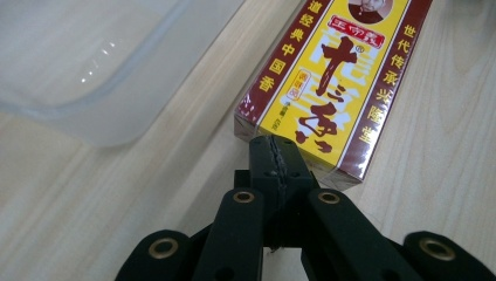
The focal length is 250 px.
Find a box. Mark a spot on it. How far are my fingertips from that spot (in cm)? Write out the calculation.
Where the fingertips would meet: pixel (269, 157), depth ≈ 11.4 cm
Box: pixel (321, 89), depth ≈ 11.2 cm
Forward = object depth − fingertip depth = 11.2 − 11.4 = -0.2 cm
Right of the fingertips ≈ 2.3 cm
Down from the fingertips ≈ -3.0 cm
Total distance = √(forward² + right² + down²) = √((-0.2)² + 2.3² + (-3.0)²) = 3.8 cm
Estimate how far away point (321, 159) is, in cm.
10.2
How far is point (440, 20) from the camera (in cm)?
16.4
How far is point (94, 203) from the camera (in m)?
0.113
